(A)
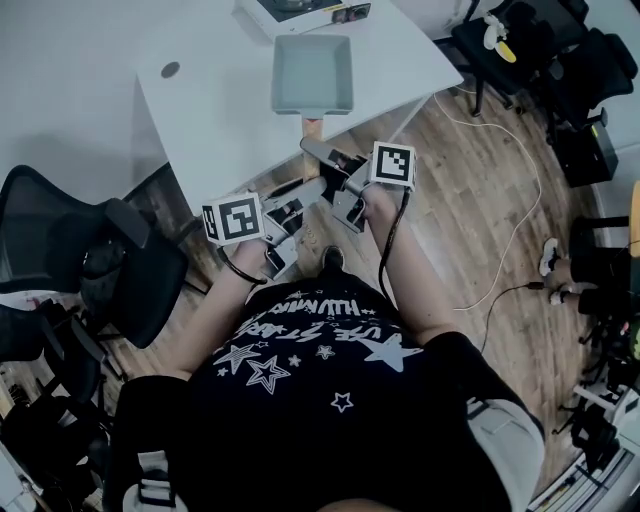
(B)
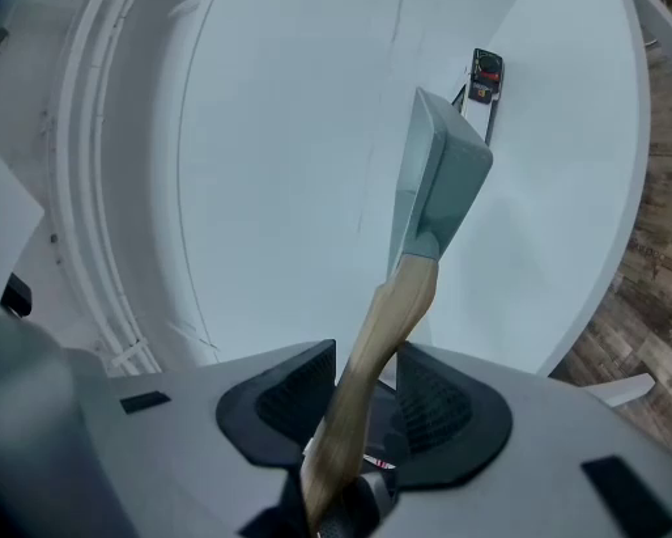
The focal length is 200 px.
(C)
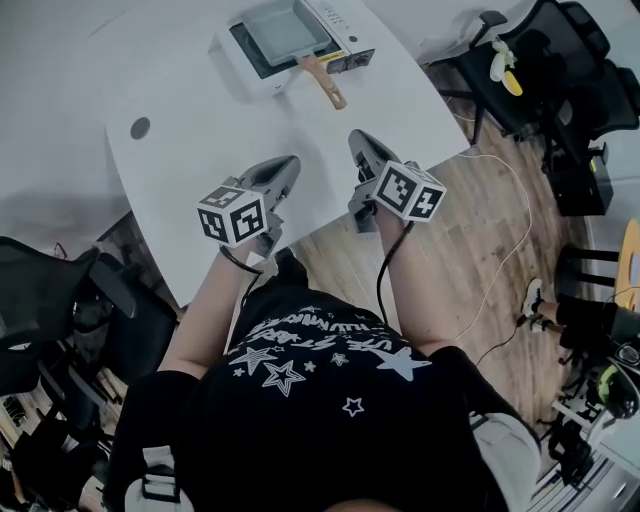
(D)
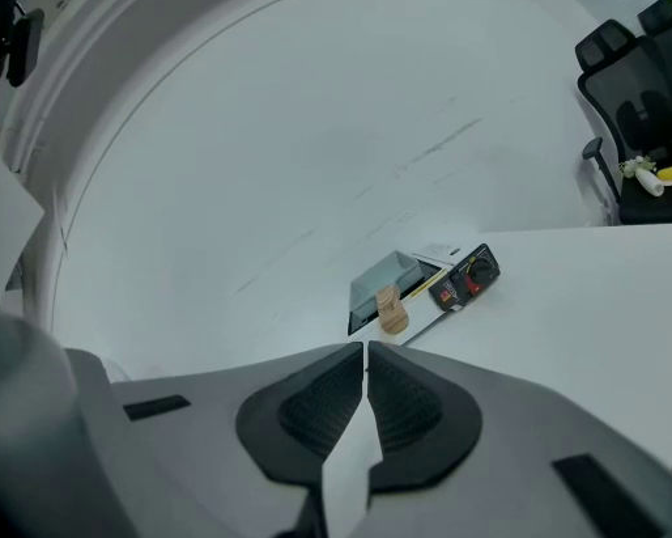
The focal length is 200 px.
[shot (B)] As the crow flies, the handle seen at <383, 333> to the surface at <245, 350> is 169.4 cm.
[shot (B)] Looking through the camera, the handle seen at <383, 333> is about 10.1 cm away.
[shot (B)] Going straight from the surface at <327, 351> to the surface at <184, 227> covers 144.6 cm.
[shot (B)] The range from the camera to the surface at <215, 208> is 97.5 cm.
